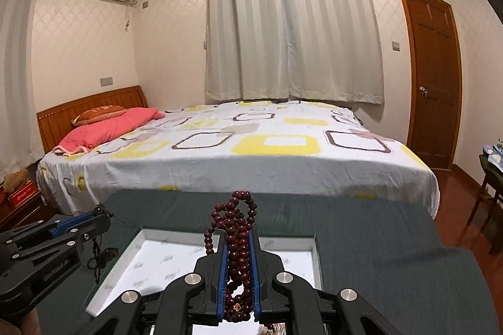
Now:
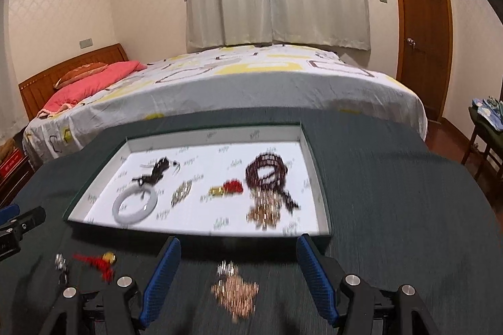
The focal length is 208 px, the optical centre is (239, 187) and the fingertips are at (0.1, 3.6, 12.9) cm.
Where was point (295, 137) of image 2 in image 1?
[308, 247]
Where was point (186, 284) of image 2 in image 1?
out of view
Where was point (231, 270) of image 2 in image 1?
out of view
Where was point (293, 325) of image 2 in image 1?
out of view
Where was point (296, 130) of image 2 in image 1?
[309, 242]
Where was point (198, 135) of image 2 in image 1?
[213, 237]
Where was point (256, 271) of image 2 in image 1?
out of view
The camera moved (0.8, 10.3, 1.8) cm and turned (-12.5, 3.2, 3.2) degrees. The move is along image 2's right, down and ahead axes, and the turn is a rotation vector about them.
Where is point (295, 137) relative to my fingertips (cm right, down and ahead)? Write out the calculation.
Same point in image 1: (308, 247)
Lens distortion: too large to triangulate
Depth by eye ≈ 32.4 cm
Right of the camera ≈ 9.2 cm
Down from the camera ≈ -8.1 cm
Offset = (right, down, depth) - fingertips = (9.2, -8.1, 32.4) - (0.1, 3.6, 12.9) = (9.1, -11.7, 19.5) cm
Between the fingers? no
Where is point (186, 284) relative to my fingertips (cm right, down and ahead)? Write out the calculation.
Same point in image 1: out of view, so can't triangulate
Depth by eye ≈ 17.3 cm
Right of the camera ≈ -4.9 cm
Down from the camera ≈ 9.1 cm
Offset = (right, down, depth) - fingertips = (-4.9, 9.1, 17.3) - (0.1, 3.6, 12.9) = (-5.0, 5.5, 4.4) cm
Between the fingers? no
